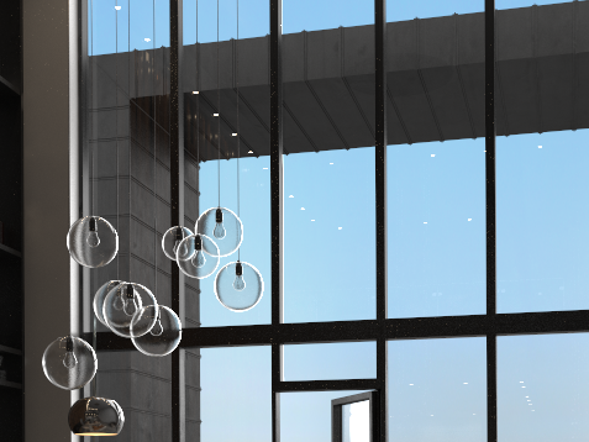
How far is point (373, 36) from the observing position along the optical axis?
9246 millimetres

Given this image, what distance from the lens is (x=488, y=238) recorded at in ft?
27.9

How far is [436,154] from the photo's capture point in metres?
8.89

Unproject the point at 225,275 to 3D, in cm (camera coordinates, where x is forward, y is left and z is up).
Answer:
(519, 33, -26)

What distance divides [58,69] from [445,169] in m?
3.33

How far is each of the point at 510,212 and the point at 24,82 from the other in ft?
13.8

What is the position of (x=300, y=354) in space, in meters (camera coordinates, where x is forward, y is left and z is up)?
(8.76, -0.05, -1.06)

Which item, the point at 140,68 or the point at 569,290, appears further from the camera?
the point at 140,68

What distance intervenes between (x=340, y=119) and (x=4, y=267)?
304cm

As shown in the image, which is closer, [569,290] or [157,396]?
[569,290]

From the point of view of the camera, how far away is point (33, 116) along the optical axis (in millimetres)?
9539

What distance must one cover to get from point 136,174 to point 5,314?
5.28ft

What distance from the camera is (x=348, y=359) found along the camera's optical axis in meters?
8.66

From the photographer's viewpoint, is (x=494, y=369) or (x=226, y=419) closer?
(x=494, y=369)

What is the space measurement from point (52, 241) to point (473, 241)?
11.4 ft

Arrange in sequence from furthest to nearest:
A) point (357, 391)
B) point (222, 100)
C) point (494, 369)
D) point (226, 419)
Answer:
point (357, 391)
point (222, 100)
point (226, 419)
point (494, 369)

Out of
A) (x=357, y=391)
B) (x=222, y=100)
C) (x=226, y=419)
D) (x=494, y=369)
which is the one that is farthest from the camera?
(x=357, y=391)

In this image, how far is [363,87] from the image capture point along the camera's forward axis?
9.17 m

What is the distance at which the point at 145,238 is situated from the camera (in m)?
9.34

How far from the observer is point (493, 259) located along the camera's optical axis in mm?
8468

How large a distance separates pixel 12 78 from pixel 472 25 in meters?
3.80

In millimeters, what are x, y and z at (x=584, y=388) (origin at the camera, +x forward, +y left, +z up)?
(8163, -2207, -1241)

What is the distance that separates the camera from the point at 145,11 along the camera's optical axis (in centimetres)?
981
